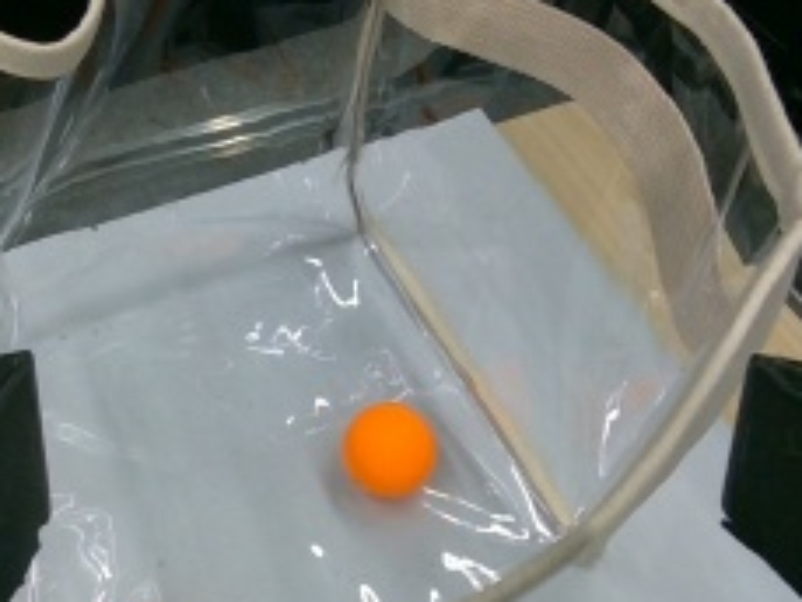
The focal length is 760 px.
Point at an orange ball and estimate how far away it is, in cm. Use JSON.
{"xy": [390, 435], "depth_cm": 32.7}
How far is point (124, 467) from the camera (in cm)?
34.2
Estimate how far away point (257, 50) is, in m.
0.32
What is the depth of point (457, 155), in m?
0.45
